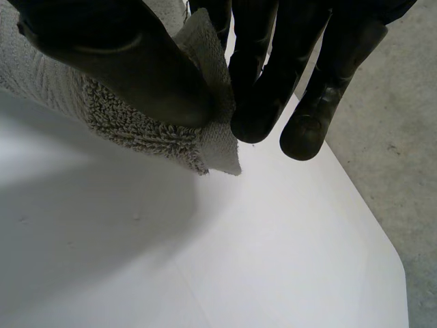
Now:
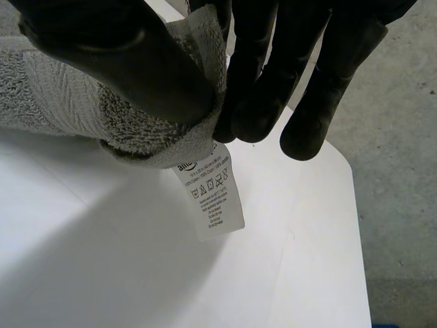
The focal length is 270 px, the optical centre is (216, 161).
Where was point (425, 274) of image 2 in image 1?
out of view
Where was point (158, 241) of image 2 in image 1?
out of view
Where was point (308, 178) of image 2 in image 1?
[370, 280]
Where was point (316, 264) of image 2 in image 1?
out of view
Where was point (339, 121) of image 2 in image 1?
[405, 219]
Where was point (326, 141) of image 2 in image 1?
[384, 232]
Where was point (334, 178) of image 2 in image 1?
[391, 283]
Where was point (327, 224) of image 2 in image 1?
out of view
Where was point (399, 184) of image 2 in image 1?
out of view
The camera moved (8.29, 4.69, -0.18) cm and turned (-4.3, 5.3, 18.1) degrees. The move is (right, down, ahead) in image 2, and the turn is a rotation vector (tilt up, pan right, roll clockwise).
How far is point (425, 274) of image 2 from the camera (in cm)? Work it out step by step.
Match in image 1: out of view, so can't triangulate
Estimated depth ≈ 70.1 cm
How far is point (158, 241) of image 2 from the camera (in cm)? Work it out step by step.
Match in image 1: out of view, so can't triangulate
Estimated depth ≈ 19.5 cm
